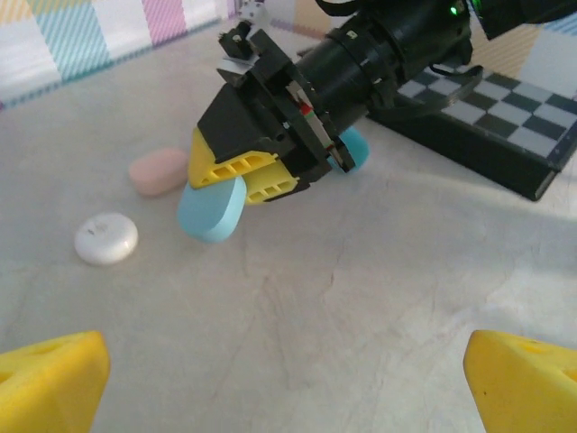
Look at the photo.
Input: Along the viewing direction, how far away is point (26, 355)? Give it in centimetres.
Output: 7.4 cm
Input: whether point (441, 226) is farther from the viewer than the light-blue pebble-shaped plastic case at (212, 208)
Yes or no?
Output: yes
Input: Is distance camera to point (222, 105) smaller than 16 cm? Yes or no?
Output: no
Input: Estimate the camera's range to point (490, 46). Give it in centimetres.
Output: 57.7 cm
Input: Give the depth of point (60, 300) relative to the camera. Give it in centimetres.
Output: 27.0 cm
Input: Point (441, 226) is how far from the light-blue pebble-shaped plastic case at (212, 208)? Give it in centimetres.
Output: 22.6 cm
